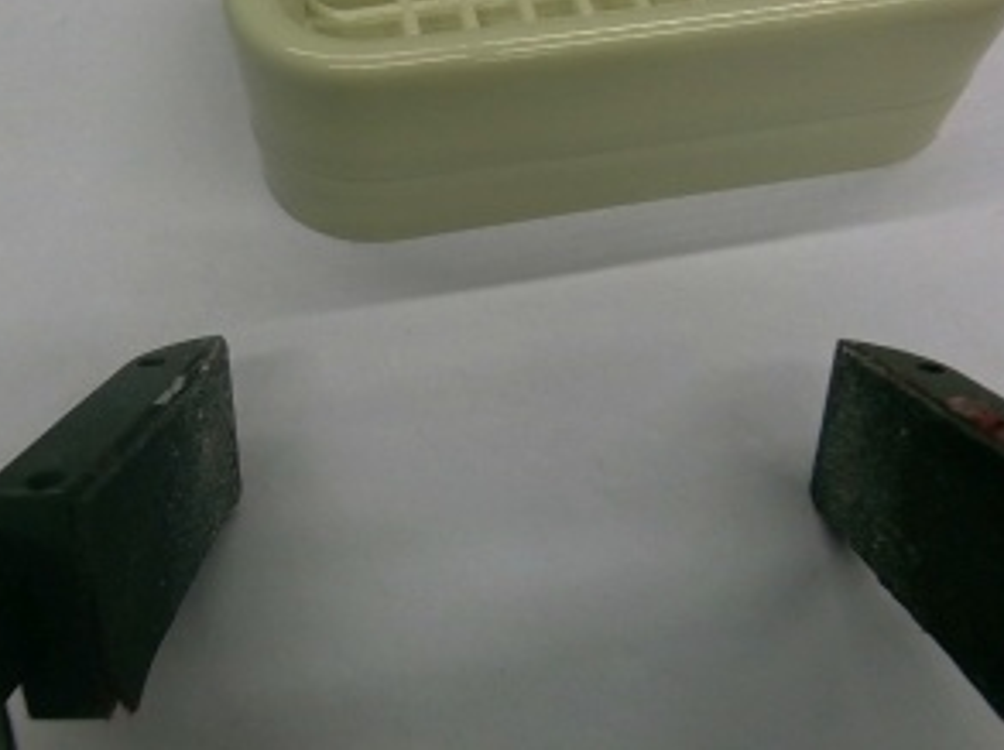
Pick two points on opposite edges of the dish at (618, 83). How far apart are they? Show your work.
True span ≈ 11.0 cm
Edges: (248, 83), (964, 83)
Span in the image = 964 − 248 = 716 px
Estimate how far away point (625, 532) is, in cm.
9.8
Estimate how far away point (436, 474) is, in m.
0.10
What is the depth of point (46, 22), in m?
0.15
